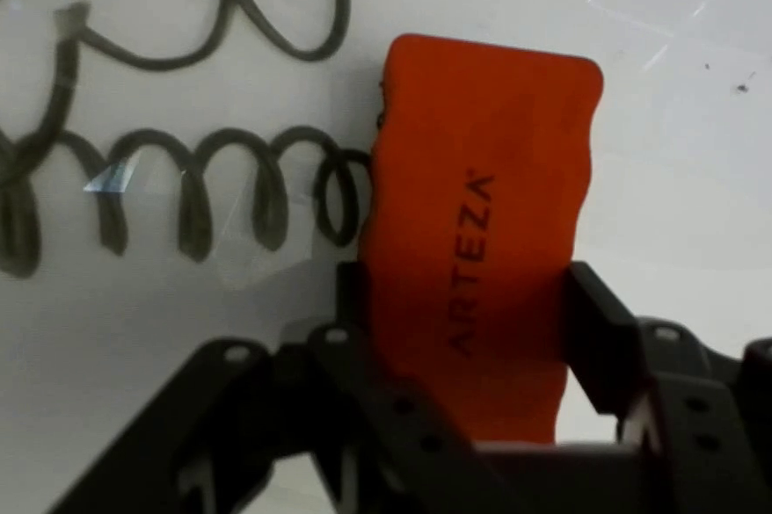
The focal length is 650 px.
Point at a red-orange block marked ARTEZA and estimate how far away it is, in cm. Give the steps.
Position in the image: (490, 113)
Edges: (365, 227), (571, 253)
Span in the image = sqrt((571 - 365)^2 + (253 - 227)^2) = 208 px
True span ≈ 5.1 cm
Distance from the camera = focal length * true span / span in the image = 650 * 5.1 / 208 = 15.9 cm
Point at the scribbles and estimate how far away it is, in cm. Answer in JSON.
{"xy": [195, 210], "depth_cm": 17.2}
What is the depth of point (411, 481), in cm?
8.0
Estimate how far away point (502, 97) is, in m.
0.156
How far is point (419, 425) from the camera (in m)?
0.092
